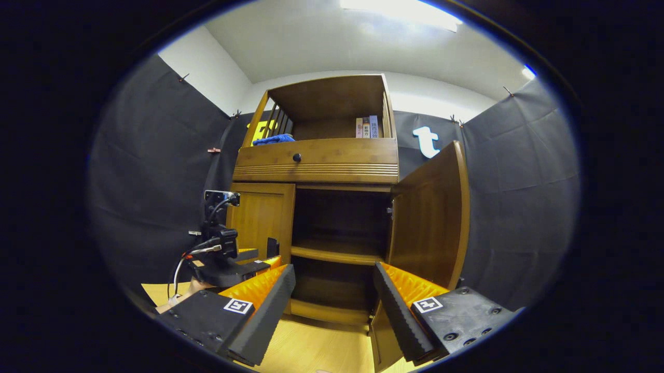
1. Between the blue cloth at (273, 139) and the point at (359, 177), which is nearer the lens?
the point at (359, 177)
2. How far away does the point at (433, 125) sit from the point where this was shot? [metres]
0.957 m
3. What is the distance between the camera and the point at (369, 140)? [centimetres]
45.5 cm
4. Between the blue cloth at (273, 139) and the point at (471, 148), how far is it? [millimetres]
1174 mm
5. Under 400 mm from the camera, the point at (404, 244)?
yes
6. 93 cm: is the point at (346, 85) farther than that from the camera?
no
